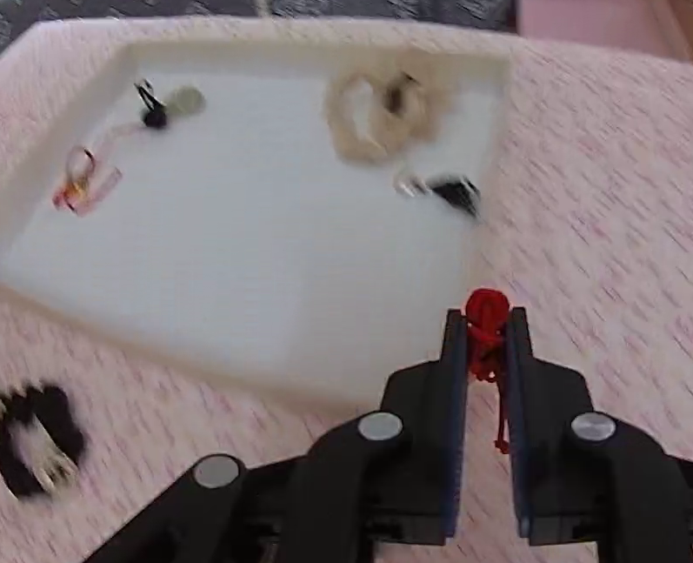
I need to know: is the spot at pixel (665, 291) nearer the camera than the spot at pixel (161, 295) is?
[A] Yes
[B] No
A
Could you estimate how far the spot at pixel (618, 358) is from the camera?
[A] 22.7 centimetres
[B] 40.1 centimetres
A
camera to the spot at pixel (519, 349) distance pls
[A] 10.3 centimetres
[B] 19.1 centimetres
A
